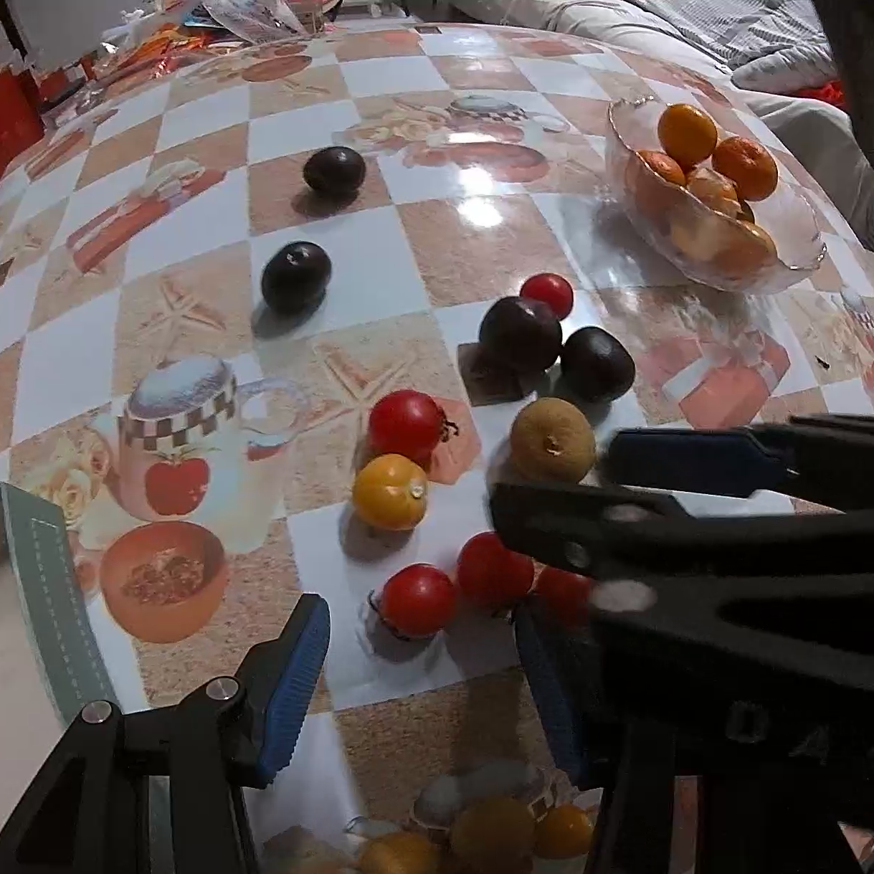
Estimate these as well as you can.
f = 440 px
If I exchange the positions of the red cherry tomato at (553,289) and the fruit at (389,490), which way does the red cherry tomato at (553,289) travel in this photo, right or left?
left
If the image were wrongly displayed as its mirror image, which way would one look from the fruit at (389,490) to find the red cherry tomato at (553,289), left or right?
left
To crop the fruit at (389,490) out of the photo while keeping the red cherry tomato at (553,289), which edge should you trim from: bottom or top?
bottom
